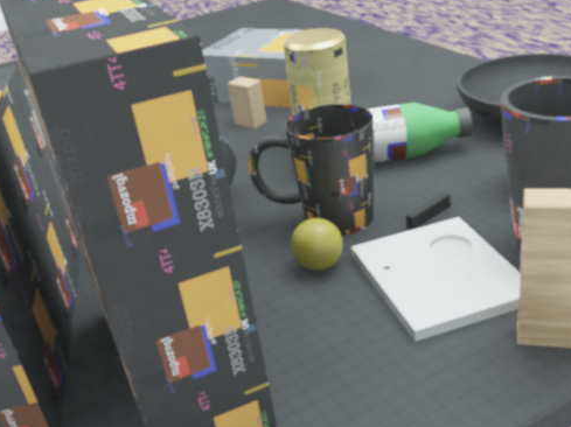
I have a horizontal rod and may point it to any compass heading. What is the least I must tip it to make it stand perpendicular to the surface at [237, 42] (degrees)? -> approx. 90 deg
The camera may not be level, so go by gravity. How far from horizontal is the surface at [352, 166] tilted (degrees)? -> approx. 86 deg
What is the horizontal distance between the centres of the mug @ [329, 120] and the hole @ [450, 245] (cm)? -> approx. 12.1cm
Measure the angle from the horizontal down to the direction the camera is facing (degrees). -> approx. 29 deg
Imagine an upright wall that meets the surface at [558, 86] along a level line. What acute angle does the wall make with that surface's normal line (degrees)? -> approx. 86 deg
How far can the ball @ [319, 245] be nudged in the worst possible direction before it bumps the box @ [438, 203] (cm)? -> approx. 7.1cm
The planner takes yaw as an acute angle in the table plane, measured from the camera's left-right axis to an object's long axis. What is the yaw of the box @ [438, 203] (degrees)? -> approx. 41 deg
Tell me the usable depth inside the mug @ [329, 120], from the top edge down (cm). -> approx. 9.3cm
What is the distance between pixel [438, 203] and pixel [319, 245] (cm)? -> approx. 13.8cm
